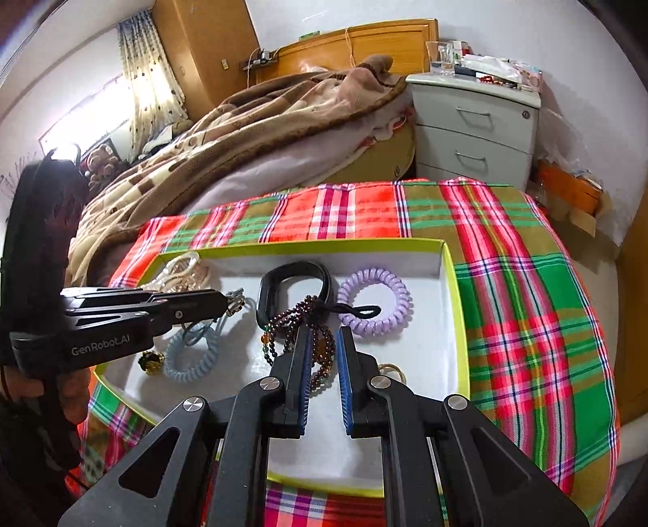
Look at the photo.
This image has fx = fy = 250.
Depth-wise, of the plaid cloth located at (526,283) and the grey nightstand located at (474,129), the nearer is the plaid cloth.
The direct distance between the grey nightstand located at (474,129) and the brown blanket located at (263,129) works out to 0.571 m.
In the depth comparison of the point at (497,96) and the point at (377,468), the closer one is the point at (377,468).
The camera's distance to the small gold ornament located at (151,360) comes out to 0.165 m.
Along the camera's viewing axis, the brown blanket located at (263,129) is 0.514 m out.
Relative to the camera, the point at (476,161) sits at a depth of 0.584 m.
